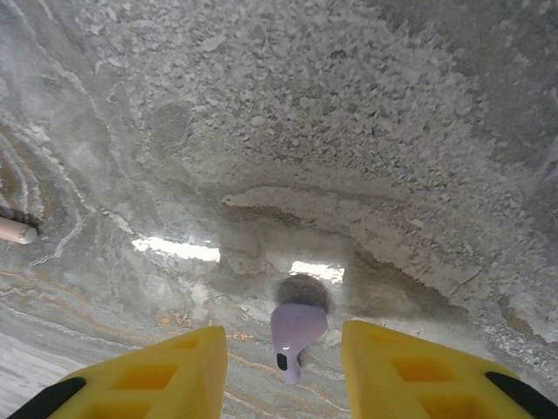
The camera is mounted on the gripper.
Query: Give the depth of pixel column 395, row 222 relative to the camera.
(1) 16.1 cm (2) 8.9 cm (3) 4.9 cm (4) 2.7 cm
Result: 2
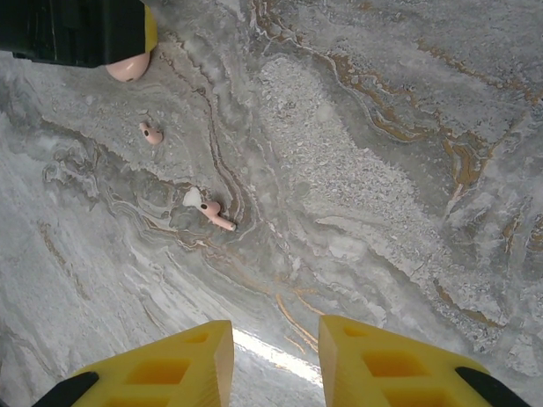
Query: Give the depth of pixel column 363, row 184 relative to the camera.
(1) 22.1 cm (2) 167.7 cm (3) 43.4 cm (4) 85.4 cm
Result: 1
